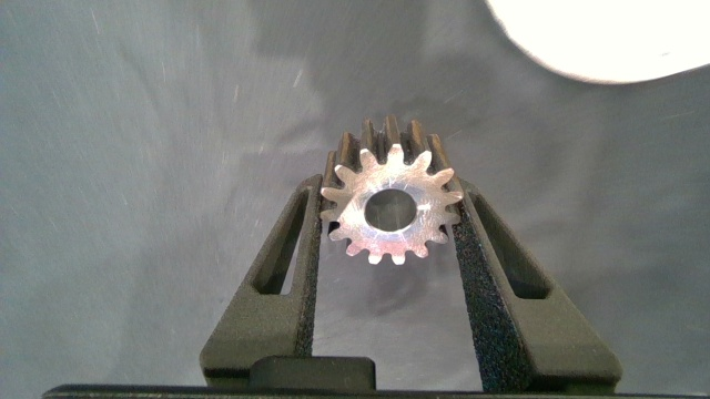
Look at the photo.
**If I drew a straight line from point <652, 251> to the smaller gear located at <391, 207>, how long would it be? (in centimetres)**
Somewhere around 15.9 centimetres.

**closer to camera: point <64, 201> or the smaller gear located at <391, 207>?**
It's the smaller gear located at <391, 207>.

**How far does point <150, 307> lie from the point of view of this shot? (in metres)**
About 0.187 metres from the camera.

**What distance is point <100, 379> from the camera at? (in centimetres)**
Roughly 21.3 centimetres from the viewpoint.

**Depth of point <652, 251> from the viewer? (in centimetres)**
18.1 centimetres from the camera.

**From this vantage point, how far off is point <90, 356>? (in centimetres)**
About 20.3 centimetres.

